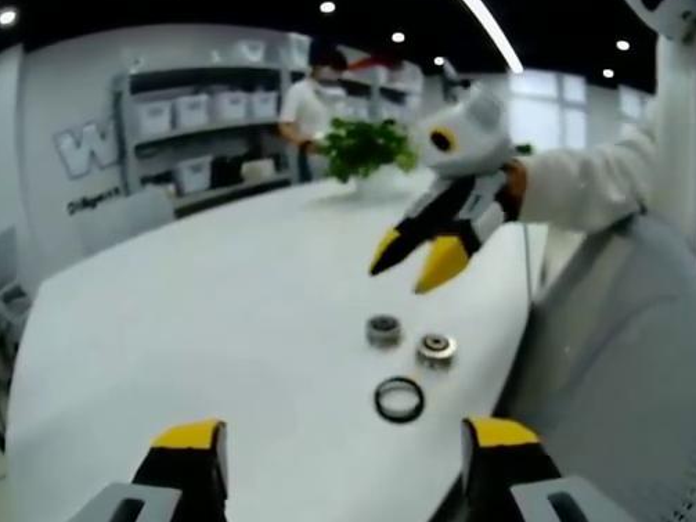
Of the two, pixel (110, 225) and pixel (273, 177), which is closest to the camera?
Pixel (110, 225)

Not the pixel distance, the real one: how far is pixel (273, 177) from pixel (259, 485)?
Around 264.1 cm

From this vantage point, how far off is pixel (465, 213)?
Around 23.1 cm

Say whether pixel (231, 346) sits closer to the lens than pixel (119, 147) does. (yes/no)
Yes

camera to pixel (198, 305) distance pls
Around 42.2 cm

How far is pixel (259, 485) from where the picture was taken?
Around 16.7 cm

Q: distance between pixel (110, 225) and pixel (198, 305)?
Around 95.0 cm

